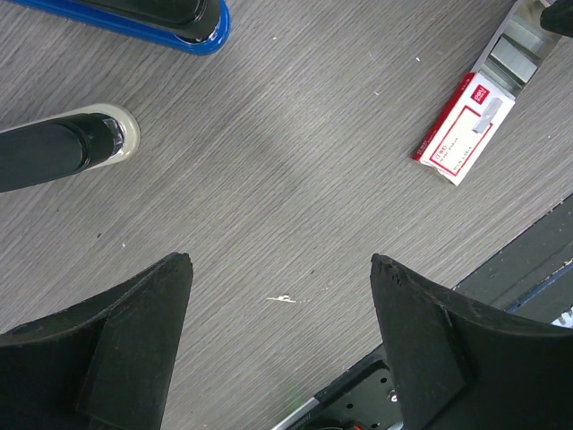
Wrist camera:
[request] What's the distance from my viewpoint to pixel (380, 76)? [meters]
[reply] Looks like 0.232 meters.
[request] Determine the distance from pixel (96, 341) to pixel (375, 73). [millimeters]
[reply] Around 222 millimeters, point to point.
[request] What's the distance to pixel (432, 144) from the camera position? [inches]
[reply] Pixel (432, 144) sits about 9.5 inches away.
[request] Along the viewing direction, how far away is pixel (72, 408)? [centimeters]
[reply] Roughly 6.7 centimeters.
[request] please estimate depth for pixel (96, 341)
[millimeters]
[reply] About 72 millimeters from the camera.
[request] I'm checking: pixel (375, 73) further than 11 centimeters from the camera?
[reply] Yes
